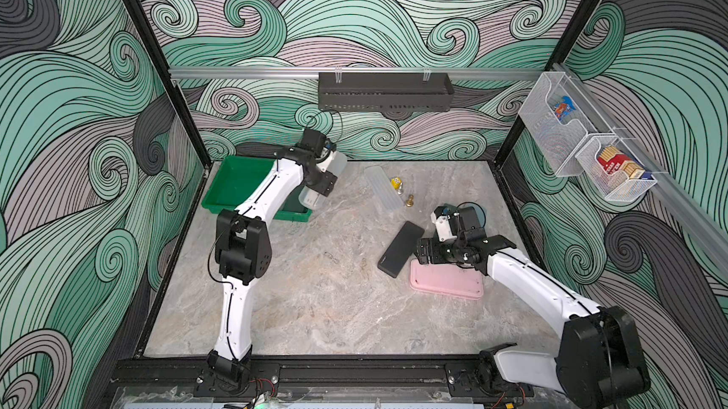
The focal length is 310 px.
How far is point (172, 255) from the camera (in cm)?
102.8
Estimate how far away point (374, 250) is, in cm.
98.0
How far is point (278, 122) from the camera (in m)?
1.145
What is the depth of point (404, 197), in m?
1.118
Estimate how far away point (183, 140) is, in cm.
111.3
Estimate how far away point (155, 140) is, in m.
0.937
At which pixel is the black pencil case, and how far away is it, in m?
(392, 262), 0.926 m
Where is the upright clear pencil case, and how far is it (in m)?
(382, 186), 1.136 m
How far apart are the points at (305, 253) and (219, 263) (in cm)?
41.0
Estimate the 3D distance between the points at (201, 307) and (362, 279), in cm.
46.6
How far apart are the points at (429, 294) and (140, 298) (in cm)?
82.1
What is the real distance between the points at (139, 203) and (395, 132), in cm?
87.8
